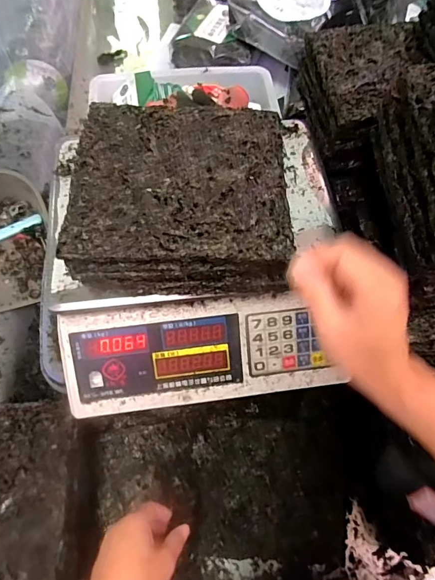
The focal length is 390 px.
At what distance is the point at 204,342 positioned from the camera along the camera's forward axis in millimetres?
434

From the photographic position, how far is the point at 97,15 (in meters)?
1.097

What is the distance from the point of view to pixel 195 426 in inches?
22.04

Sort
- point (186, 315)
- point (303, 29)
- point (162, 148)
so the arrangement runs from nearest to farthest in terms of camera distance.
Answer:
point (162, 148), point (186, 315), point (303, 29)

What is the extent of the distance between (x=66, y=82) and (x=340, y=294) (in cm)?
91.6

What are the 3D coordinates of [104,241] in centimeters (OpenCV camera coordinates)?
(-9.7, -4.2, 33.1)

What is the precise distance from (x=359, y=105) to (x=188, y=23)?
1.944 ft

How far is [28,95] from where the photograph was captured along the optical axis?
777mm

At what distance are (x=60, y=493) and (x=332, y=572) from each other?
385 millimetres

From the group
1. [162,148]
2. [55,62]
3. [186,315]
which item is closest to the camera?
[162,148]

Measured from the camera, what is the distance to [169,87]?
28.85 inches

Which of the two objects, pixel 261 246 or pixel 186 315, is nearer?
pixel 261 246

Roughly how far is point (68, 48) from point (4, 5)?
16.6cm

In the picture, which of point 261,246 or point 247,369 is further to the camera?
point 247,369

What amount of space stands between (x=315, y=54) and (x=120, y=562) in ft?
1.997

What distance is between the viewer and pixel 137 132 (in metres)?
0.384

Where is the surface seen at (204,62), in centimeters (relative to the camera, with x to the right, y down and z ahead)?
(-3.0, -50.1, 84.2)

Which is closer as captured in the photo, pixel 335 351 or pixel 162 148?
pixel 335 351

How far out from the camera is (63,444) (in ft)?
1.415

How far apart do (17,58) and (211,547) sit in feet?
3.272

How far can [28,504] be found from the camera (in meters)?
0.401

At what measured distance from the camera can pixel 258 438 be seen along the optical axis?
0.565 metres

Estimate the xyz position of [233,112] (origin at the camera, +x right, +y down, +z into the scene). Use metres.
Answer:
(0.017, -0.183, 0.398)
